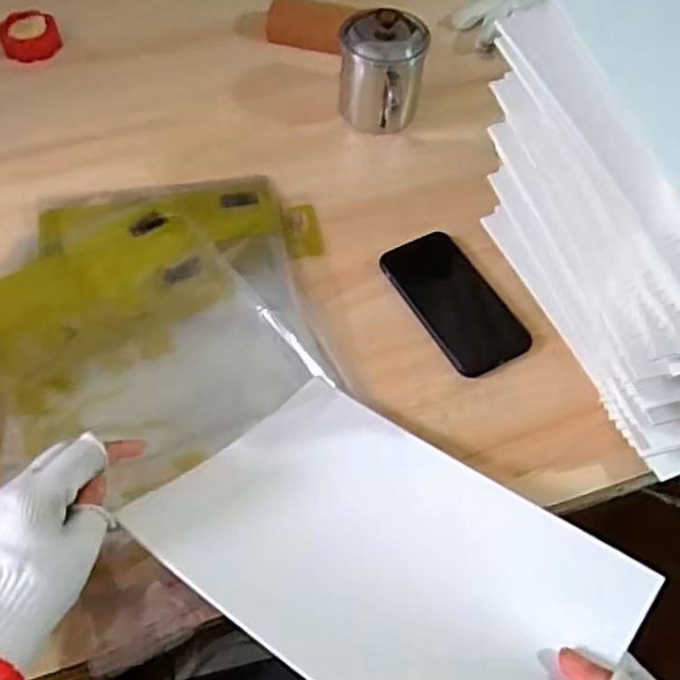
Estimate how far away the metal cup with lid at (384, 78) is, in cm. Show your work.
Edges: (385, 7), (385, 134)
Actual span ≈ 12.9 cm
Span in pixels = 134 - 7 = 127 px
Focal length ≈ 690 px
Depth = focal length · actual span / span in pixels = 690 · 12.9 / 127 = 70.1 cm
